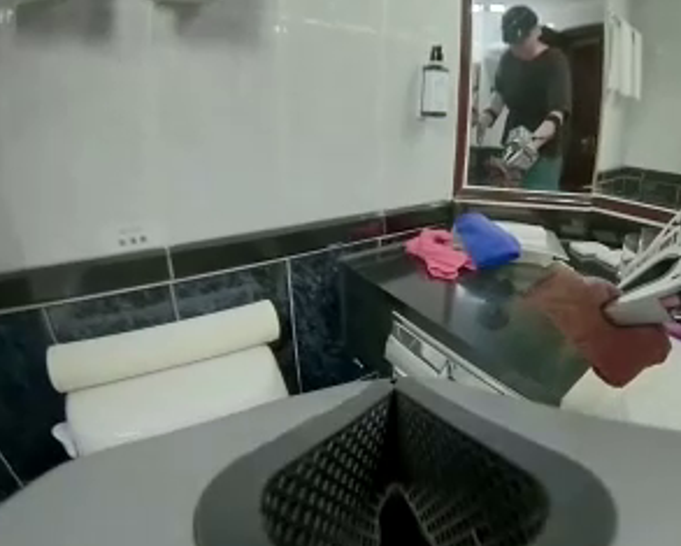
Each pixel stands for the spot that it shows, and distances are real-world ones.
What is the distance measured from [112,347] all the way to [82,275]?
130 mm

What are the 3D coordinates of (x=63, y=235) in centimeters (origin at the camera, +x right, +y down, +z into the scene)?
(-45.3, -4.3, 50.8)

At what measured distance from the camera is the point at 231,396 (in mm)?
575

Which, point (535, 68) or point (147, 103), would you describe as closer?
point (147, 103)

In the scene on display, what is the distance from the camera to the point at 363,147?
0.711 metres

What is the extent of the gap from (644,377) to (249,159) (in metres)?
0.713

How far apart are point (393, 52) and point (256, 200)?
43.4 centimetres

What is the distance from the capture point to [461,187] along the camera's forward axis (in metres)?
0.880

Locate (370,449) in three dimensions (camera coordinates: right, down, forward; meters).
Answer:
(0.008, 0.052, 0.100)

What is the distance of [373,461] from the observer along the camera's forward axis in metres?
0.102

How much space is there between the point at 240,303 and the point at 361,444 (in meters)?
0.649

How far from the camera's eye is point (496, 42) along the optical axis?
2.310 ft

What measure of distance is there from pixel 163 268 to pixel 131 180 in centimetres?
16.4

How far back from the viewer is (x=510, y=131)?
0.790 metres

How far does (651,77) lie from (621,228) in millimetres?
1138

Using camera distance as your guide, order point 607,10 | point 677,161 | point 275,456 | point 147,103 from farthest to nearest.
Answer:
point 677,161, point 607,10, point 147,103, point 275,456

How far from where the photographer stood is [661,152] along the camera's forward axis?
1.209 meters

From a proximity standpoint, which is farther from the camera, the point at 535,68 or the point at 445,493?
the point at 535,68

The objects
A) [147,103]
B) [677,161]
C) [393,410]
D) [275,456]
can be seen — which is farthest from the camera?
[677,161]

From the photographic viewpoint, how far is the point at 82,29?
0.395 metres

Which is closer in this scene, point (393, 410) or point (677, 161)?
point (393, 410)

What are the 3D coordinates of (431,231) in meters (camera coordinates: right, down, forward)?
(0.206, -0.093, 0.779)

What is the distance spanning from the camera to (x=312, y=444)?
3.19 inches
